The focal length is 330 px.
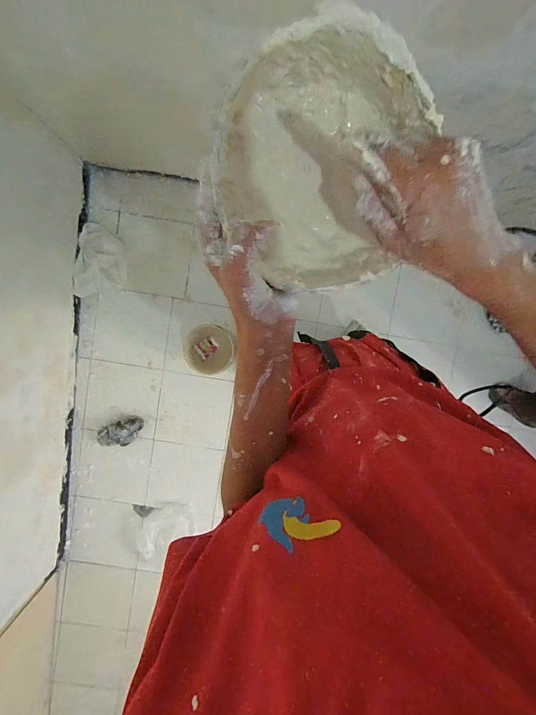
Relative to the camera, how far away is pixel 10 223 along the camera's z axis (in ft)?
3.306

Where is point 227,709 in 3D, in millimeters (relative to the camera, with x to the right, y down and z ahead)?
(-20, 172, 161)

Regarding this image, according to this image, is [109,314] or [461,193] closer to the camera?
[461,193]

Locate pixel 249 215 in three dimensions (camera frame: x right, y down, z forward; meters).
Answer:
(-0.017, -0.130, 0.301)

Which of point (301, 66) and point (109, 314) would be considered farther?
point (109, 314)

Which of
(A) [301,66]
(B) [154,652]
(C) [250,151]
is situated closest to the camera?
(B) [154,652]

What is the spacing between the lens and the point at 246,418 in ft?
1.038

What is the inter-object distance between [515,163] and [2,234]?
1.501m

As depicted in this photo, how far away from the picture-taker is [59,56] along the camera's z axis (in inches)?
41.60

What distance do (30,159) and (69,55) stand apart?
1.241 ft

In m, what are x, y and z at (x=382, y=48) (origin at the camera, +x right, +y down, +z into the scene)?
(0.081, -0.217, 0.231)

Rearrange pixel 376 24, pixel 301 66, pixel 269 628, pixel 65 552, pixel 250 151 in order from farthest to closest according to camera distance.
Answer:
pixel 65 552 → pixel 250 151 → pixel 301 66 → pixel 376 24 → pixel 269 628

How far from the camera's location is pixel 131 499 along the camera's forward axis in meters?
1.461

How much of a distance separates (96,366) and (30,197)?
65.2 cm

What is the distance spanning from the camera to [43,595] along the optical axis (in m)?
1.382

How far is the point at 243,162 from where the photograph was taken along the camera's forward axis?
28.8cm

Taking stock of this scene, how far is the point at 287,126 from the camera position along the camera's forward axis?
294mm

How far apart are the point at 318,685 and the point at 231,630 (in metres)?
0.064

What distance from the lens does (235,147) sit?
0.920ft

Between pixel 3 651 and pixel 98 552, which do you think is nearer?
pixel 3 651

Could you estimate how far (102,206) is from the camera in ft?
4.361

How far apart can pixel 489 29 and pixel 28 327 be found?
1384 mm

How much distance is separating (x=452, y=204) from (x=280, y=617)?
0.879 ft
